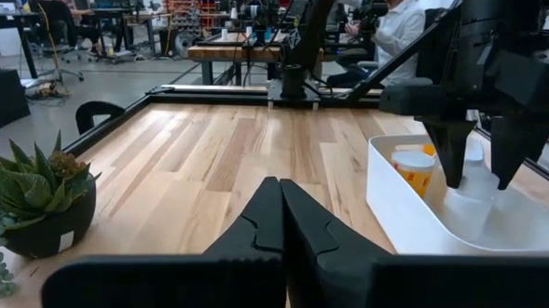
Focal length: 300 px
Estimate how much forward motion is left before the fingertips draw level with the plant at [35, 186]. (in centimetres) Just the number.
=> 13
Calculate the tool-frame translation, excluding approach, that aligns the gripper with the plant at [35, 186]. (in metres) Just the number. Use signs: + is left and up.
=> [+0.20, -0.07]
